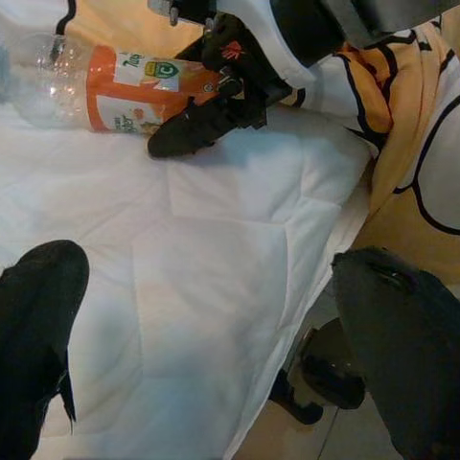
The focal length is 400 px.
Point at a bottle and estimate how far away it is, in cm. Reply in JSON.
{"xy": [63, 81], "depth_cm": 27.3}
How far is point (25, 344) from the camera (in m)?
0.068
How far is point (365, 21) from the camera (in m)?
0.168
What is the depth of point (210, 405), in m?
0.234
